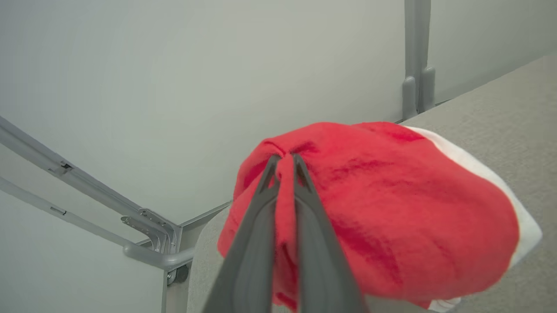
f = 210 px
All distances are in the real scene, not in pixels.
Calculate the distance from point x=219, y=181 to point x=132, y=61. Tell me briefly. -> Best guess: 0.413 m.
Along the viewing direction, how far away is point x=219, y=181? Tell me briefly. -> 0.708 m from the camera.
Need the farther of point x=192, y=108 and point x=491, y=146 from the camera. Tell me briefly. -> Point x=192, y=108.
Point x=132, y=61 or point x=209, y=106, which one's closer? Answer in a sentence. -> Point x=132, y=61 sits closer.
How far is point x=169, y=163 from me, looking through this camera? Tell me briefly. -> Looks like 0.621 m.
